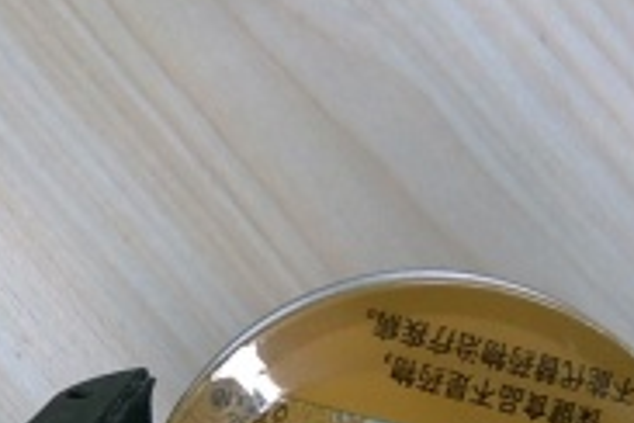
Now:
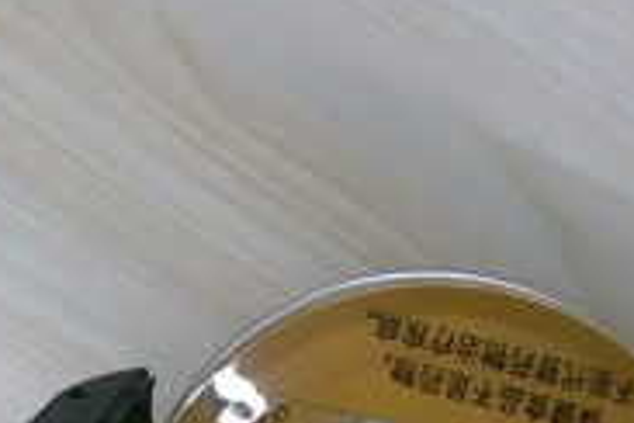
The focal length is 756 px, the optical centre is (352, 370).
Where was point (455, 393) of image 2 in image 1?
moved
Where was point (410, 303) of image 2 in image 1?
moved
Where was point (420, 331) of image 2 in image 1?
moved
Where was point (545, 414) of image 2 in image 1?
moved
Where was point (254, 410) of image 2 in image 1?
moved
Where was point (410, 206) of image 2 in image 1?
out of view
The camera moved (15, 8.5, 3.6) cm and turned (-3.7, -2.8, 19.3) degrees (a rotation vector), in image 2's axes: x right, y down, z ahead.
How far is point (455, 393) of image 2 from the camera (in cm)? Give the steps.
In image 1: it moved, so can't triangulate
Estimated depth ≈ 7.2 cm
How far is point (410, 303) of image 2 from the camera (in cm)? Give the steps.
In image 1: it moved, so can't triangulate
Estimated depth ≈ 7.2 cm
